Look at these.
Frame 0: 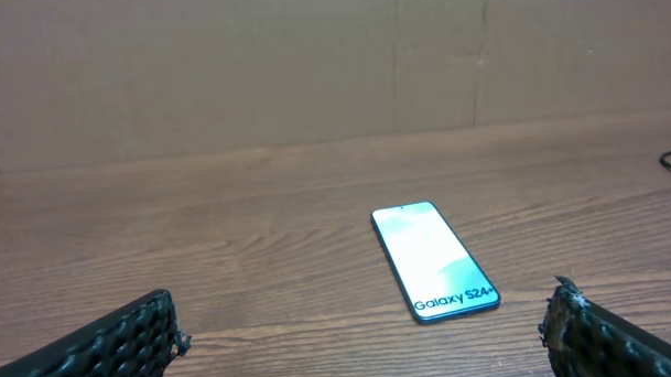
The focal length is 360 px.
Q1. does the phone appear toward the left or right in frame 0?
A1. Right

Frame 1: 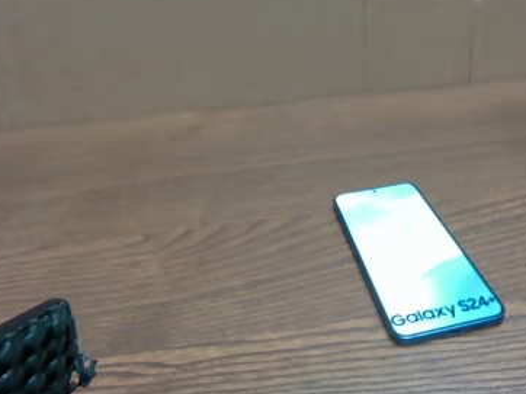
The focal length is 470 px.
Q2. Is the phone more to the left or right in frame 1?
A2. Right

